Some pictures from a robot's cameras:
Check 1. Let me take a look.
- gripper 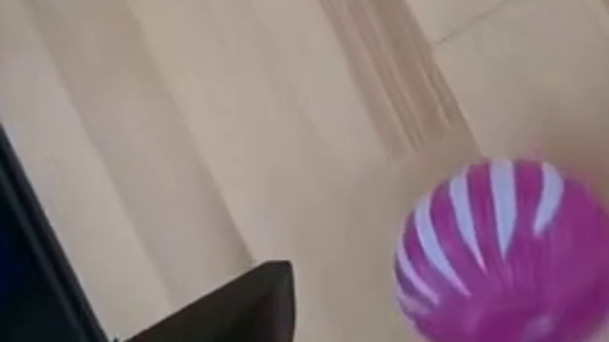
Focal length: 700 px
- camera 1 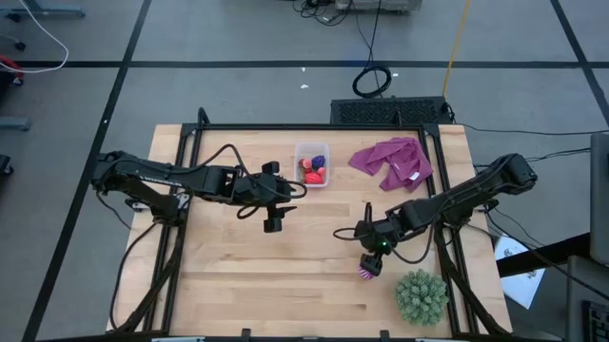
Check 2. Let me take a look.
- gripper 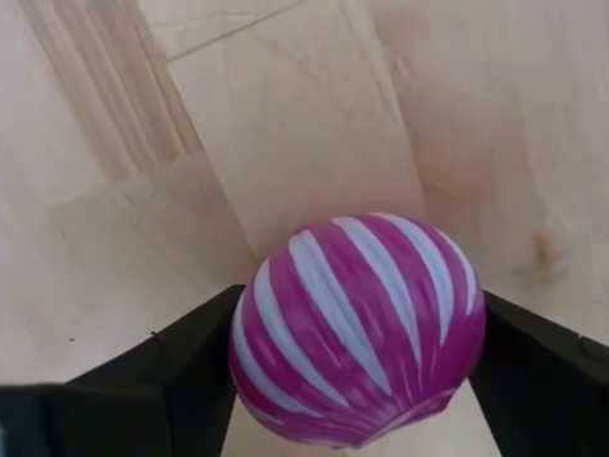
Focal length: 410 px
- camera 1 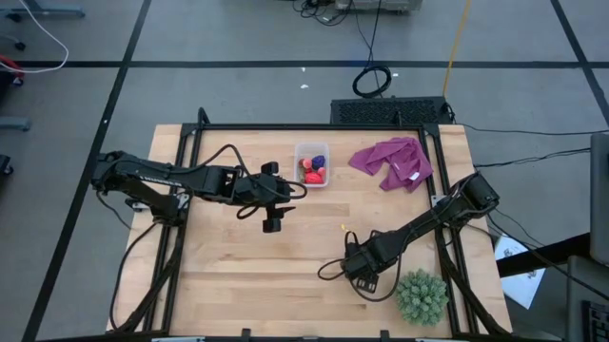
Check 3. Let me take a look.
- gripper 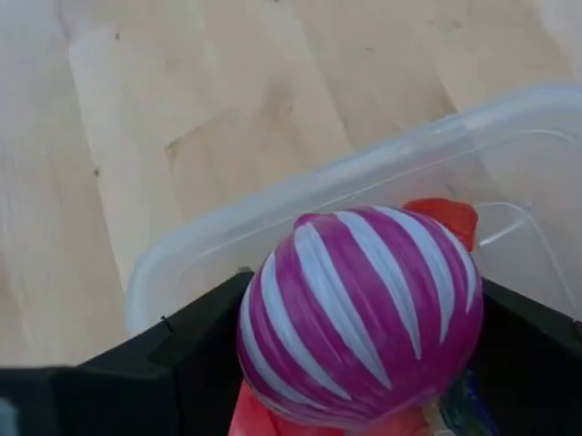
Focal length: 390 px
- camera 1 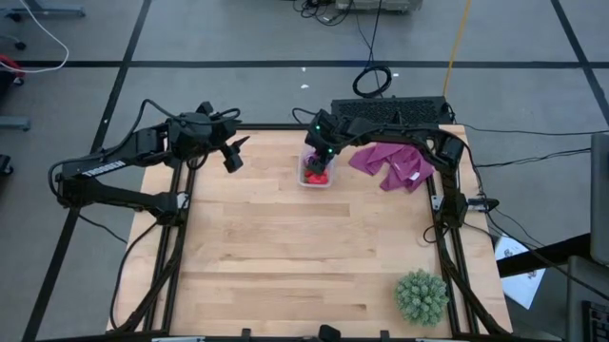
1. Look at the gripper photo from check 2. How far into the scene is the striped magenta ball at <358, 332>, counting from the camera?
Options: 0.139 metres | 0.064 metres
0.064 metres
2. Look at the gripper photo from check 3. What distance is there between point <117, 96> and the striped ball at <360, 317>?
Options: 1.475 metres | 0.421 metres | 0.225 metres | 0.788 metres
0.225 metres
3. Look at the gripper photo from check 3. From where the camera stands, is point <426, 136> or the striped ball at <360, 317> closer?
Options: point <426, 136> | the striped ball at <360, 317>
the striped ball at <360, 317>
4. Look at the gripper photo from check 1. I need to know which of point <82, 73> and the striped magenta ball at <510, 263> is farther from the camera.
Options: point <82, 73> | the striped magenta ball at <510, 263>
point <82, 73>
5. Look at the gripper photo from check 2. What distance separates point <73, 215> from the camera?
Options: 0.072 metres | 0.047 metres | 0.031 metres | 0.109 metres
0.109 metres
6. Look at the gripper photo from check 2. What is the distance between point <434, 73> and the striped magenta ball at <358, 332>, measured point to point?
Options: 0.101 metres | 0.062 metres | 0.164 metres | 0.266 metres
0.062 metres
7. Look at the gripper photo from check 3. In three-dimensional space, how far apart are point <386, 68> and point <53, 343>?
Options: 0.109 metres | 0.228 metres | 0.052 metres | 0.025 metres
0.228 metres
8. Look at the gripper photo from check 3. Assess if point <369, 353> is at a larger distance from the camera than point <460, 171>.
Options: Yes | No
No
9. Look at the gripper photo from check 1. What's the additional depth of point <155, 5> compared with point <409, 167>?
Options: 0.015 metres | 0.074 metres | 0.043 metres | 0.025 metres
0.043 metres
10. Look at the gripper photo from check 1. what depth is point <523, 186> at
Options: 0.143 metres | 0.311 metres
0.143 metres
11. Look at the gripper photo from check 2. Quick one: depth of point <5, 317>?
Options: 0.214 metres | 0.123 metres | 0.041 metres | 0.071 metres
0.123 metres
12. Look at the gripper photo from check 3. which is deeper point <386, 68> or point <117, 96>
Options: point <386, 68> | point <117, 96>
point <117, 96>
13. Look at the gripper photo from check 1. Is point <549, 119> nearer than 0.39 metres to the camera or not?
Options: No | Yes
Yes
